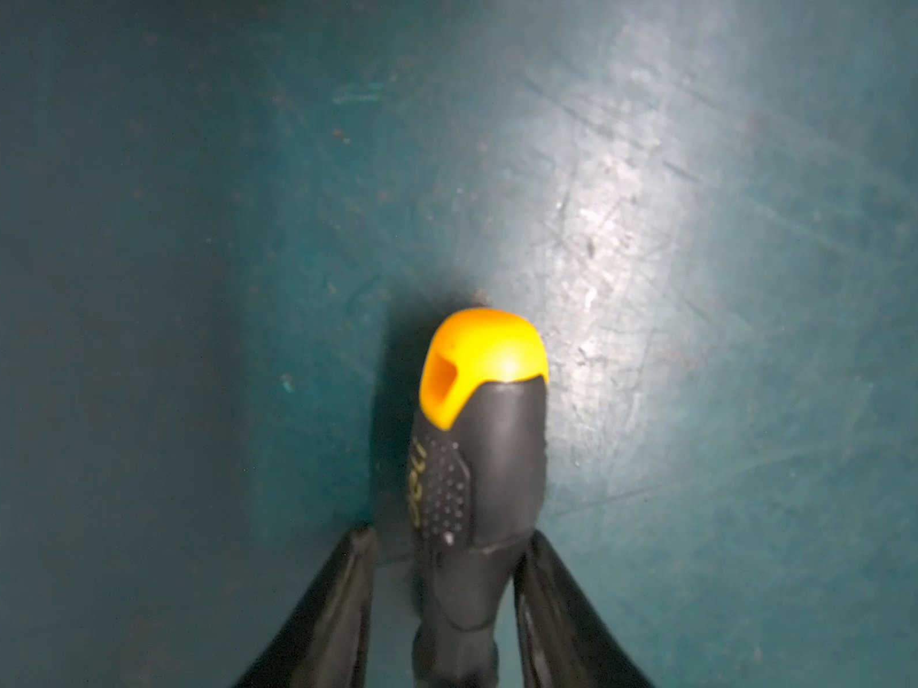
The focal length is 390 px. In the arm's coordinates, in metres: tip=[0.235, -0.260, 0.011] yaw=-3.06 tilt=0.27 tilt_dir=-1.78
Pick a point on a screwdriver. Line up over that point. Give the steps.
Screwdriver: pixel (475, 445)
Going straight down, the gripper lands at: (445, 553)
Gap right in the image ≈ 0.004 m
Gap up in the image ≈ 0.036 m
Image right, in the arm's axes = (cos(yaw), sin(yaw)) = (cos(-3.06), sin(-3.06)) = (-0.997, -0.082)
Image up, in the arm's axes = (-sin(yaw), cos(yaw)) = (0.082, -0.997)
Move = gap right × image right + gap up × image up = 0.004 × (-0.997, -0.082) + 0.036 × (0.082, -0.997) = (-0.001, -0.036) m
Goal = tip + move = (0.235, -0.260) + (-0.001, -0.036) = (0.234, -0.296) m
Distance to move = √((-0.001)² + (-0.036)²) = 0.036 m
Lined up before moving (within 0.02 m)? 0.036 ≥ 0.02, so no
